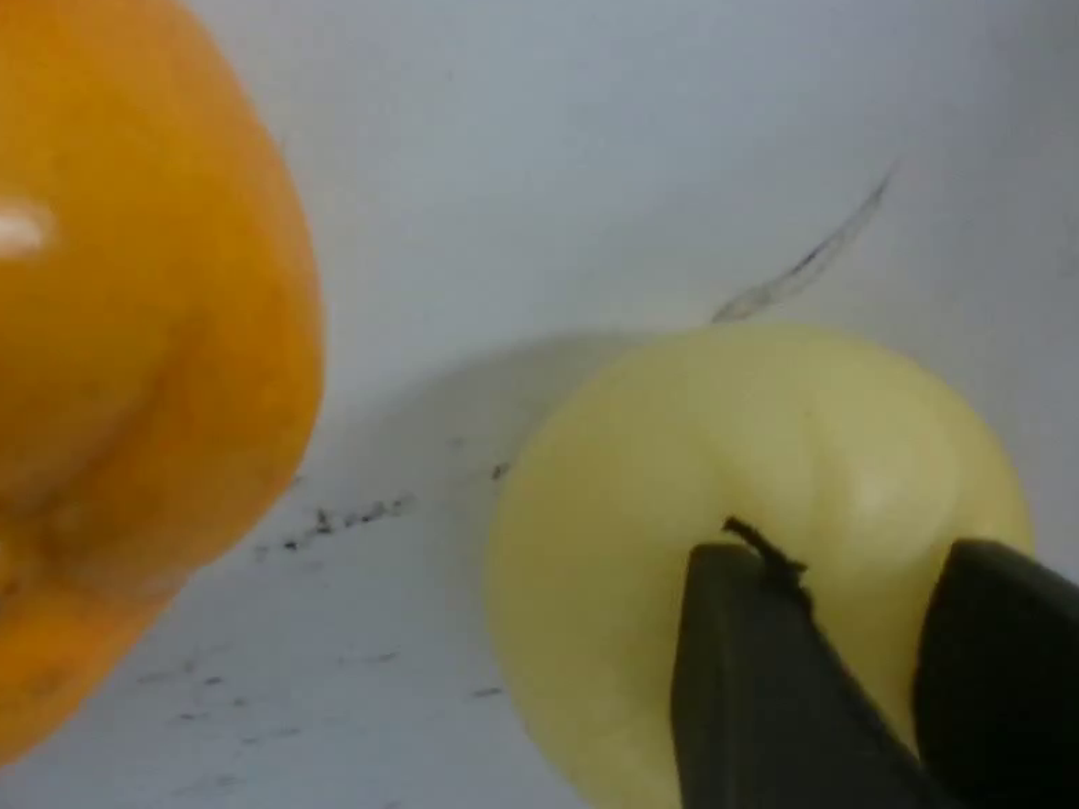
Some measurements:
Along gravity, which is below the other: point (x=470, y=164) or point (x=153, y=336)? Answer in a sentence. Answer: The one that's lower is point (x=470, y=164).
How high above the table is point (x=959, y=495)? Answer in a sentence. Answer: Measured up from the table, point (x=959, y=495) is at 33 mm.
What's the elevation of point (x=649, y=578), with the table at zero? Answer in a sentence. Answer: Relative to the table, the height of point (x=649, y=578) is 31 mm.
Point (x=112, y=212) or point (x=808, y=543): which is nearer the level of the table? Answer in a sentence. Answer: The one that's lower is point (x=808, y=543).
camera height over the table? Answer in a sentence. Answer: The lens's height over the table is 144 mm.
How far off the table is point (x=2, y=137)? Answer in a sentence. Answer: Relative to the table, the height of point (x=2, y=137) is 64 mm.
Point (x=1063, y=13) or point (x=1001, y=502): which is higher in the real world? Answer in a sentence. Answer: Of point (x=1063, y=13) and point (x=1001, y=502), point (x=1001, y=502) is higher.
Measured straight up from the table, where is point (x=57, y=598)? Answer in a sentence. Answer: Relative to the table, the height of point (x=57, y=598) is 50 mm.
